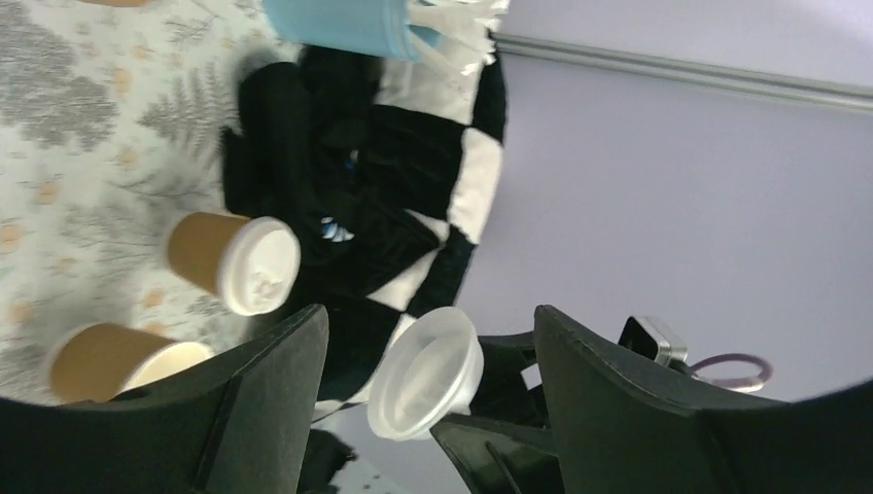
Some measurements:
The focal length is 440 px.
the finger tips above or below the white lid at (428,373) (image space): above
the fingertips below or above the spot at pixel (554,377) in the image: above
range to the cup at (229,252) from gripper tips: 0.272 m
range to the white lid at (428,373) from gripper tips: 0.144 m
